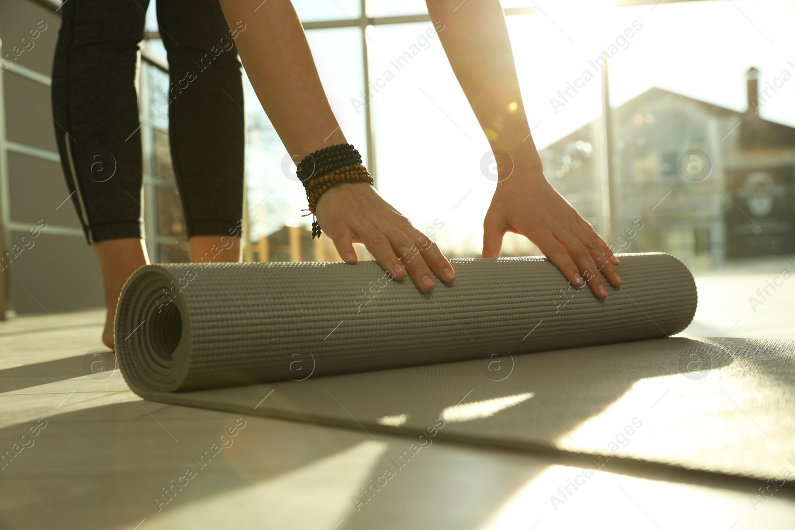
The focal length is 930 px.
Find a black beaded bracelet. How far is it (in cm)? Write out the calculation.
Position in the image: (330, 169)
Endpoints: (304, 215), (352, 145)
Size in the image = √((352 − 304)² + (215 − 145)²) = 85 px
Physical size ≈ 8.7 cm
Distance from the camera = focal length × physical size ÷ size in the image = 930 × 8.7 ÷ 85 = 95.2 cm
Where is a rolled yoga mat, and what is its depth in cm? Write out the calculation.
Position in the image: (373, 317)
Endpoints: (115, 333), (695, 297)
Size in the image = √((695 − 115)² + (333 − 297)²) = 581 px
Physical size ≈ 55.7 cm
Distance from the camera = focal length × physical size ÷ size in the image = 930 × 55.7 ÷ 581 = 89.2 cm
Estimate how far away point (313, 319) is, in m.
0.867
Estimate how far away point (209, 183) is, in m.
1.253
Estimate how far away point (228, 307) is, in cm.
83.4
